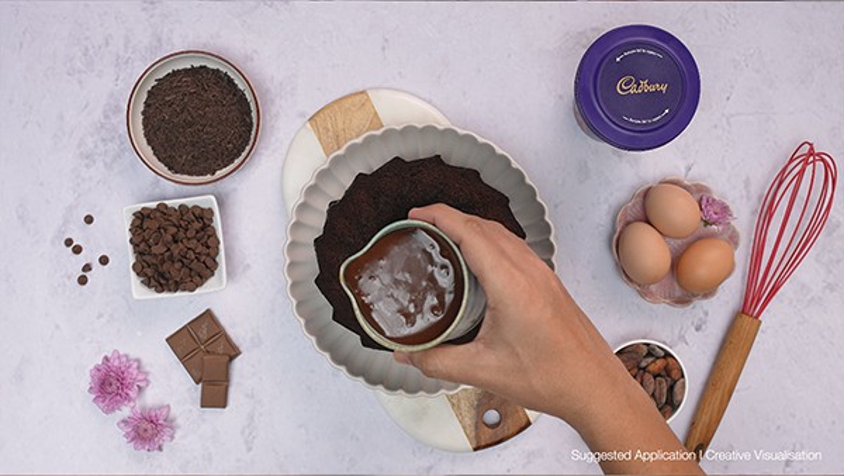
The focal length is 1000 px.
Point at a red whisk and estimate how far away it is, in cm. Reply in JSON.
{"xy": [770, 272], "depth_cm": 90.7}
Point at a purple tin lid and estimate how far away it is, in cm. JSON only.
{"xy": [637, 88], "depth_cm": 84.8}
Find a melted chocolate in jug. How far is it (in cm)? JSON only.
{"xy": [408, 285], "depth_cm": 69.7}
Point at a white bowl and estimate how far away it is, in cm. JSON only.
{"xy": [338, 185], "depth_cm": 84.4}
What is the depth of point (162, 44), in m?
0.90
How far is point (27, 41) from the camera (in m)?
0.90
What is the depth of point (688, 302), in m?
0.87
